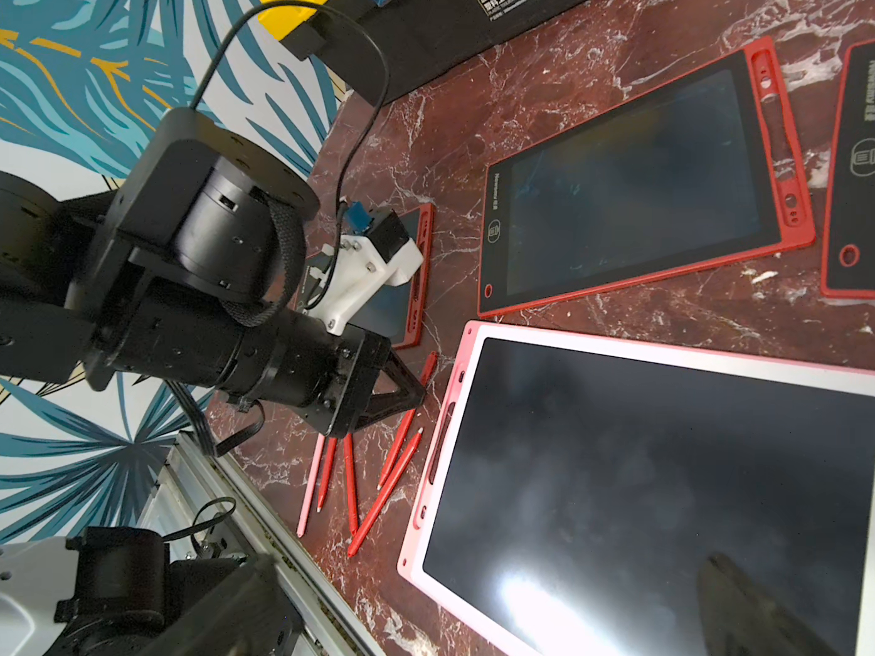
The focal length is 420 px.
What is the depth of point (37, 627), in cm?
27.3
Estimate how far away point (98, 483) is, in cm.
56.9
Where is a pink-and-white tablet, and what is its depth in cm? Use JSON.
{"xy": [618, 458], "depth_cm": 24.9}
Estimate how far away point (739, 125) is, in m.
0.27
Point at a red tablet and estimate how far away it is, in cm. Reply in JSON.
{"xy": [668, 189], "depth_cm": 28.3}
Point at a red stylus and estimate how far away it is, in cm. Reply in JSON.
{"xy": [350, 463], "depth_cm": 38.5}
